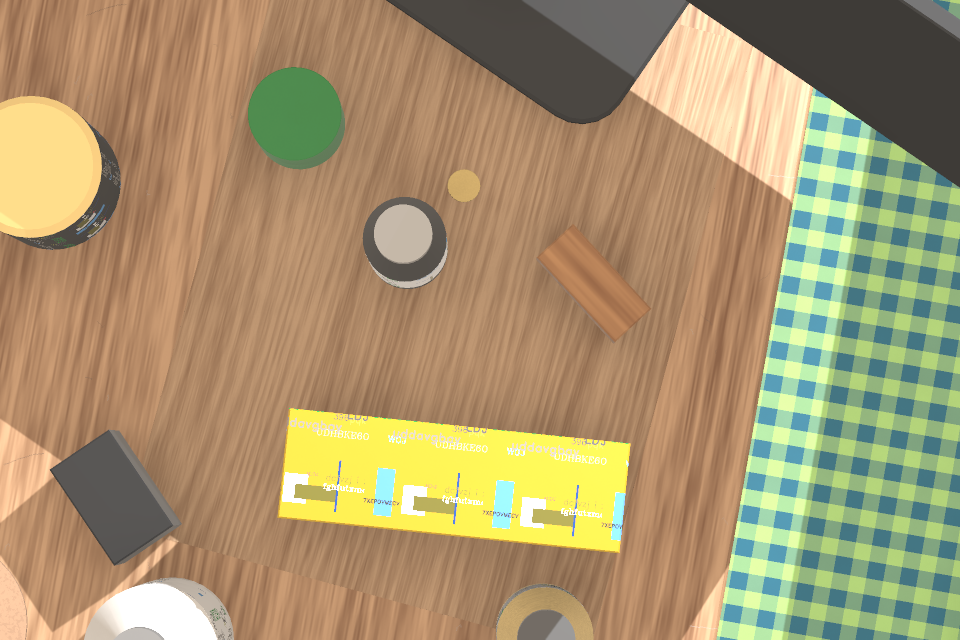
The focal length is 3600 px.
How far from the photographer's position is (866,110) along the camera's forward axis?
185.3 cm

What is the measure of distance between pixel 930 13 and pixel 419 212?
1.299 feet

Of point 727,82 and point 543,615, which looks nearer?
point 543,615

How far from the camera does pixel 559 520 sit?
176.5cm

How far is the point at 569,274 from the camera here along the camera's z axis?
6.422 feet

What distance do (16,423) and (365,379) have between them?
7.59 inches

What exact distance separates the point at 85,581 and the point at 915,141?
513 millimetres

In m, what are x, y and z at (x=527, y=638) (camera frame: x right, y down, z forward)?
(0.025, 0.164, 1.861)

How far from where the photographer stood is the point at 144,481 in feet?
6.302

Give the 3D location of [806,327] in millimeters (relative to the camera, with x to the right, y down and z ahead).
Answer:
(259, 6, 2860)

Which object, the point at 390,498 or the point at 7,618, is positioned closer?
the point at 390,498

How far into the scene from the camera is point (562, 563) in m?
1.973

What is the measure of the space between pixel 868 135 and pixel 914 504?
0.968 ft

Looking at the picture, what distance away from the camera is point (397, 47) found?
6.510ft

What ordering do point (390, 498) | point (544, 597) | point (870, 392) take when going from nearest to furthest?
point (390, 498)
point (544, 597)
point (870, 392)

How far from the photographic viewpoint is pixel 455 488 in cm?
176.5

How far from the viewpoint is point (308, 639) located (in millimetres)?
1971
